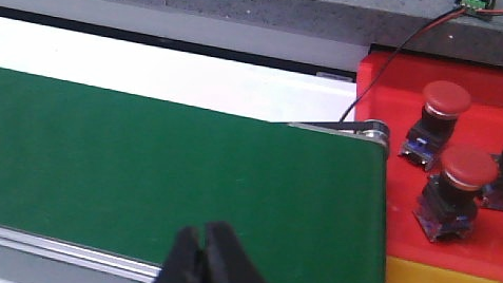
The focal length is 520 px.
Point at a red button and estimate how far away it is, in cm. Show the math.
Pixel: (447, 98)
Opposite edges: (425, 99), (470, 99)
Span in pixels = 470 − 425 = 45 px
True span ≈ 3.5 cm
Distance = focal length × true span / span in pixels = 520 × 3.5 / 45 = 40.4 cm
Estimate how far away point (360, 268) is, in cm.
32.0
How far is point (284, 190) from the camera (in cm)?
36.4
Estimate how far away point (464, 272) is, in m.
0.364
